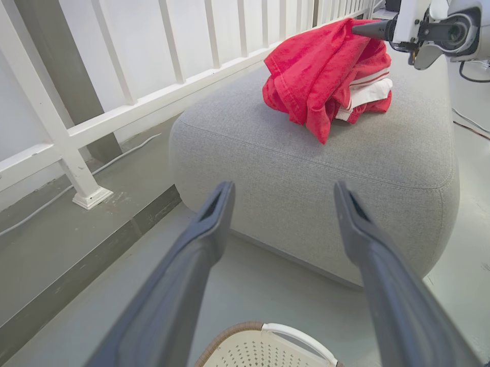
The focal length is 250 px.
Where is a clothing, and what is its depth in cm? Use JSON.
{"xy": [317, 72], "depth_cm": 34.7}
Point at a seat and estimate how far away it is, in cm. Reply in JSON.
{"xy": [307, 153], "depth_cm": 38.3}
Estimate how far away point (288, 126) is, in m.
0.415
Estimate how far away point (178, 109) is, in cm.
103.4
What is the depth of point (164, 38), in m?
0.926
